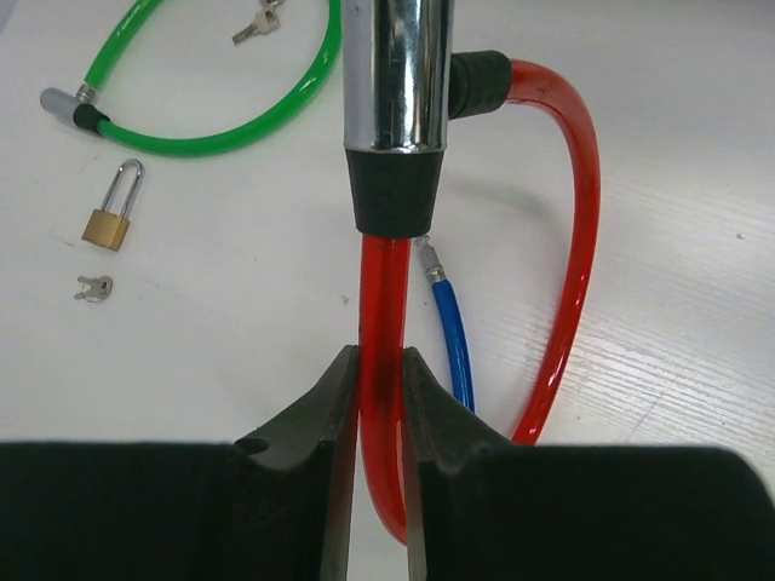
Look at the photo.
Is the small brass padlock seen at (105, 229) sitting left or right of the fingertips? Left.
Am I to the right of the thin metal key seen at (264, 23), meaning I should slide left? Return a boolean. True
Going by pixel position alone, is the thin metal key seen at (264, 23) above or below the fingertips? Above.
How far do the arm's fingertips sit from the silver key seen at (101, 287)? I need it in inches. 11.8 inches.
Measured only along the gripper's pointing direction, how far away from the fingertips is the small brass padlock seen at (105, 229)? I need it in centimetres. 18.6 centimetres.
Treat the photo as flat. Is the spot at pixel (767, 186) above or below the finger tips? Above.
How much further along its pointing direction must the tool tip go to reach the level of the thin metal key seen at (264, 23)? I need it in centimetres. 31.1 centimetres.
